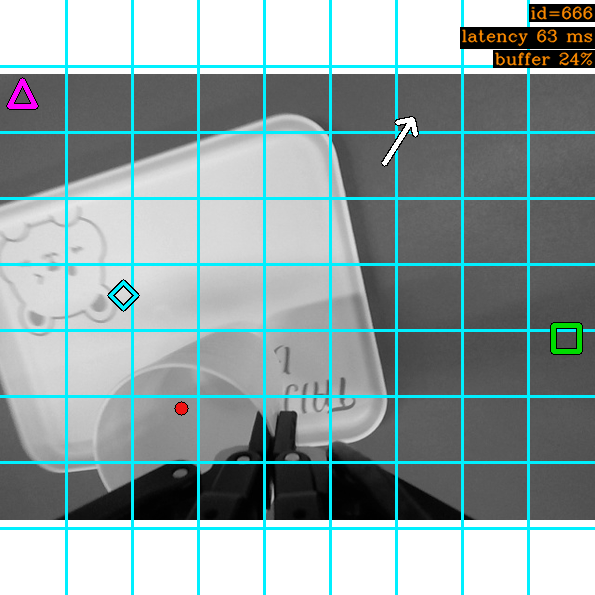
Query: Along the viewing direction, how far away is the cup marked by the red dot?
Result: 202 millimeters
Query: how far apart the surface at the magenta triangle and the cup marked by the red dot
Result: 259 millimeters
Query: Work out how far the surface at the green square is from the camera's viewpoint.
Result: 226 millimeters
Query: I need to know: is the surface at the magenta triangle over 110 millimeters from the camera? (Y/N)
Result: Y
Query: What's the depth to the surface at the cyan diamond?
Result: 275 millimeters
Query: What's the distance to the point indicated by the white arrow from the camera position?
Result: 222 millimeters
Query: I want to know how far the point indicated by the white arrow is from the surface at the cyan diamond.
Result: 238 millimeters
